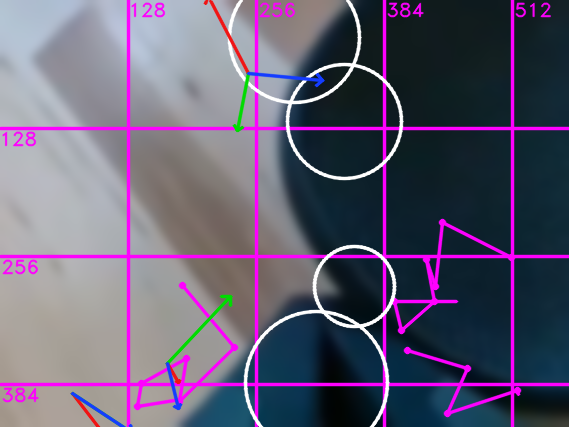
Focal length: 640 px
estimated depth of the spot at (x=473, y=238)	0.107m
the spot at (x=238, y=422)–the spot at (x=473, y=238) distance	0.059m
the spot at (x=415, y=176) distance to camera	0.112m
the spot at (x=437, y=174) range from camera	0.112m
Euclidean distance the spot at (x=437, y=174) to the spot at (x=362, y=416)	0.050m
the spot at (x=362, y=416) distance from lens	0.076m
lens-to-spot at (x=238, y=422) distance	0.064m
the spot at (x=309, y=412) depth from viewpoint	0.066m
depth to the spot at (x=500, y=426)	0.065m
